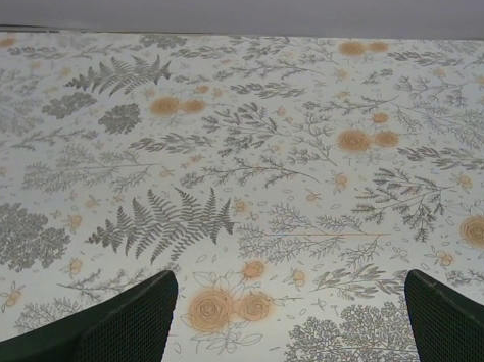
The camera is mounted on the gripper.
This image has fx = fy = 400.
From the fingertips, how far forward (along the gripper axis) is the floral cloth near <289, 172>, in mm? ~267 millimeters
